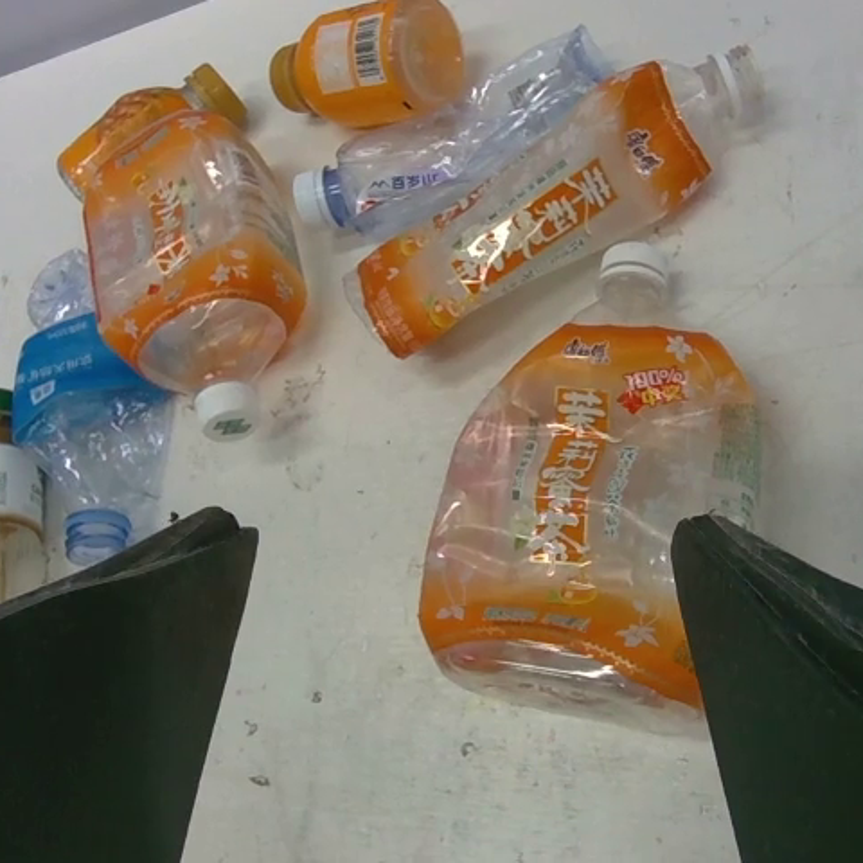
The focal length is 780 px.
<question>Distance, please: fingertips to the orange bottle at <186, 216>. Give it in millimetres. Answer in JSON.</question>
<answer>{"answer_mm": 336}</answer>
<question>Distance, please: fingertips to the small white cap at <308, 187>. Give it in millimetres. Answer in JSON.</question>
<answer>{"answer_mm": 315}</answer>
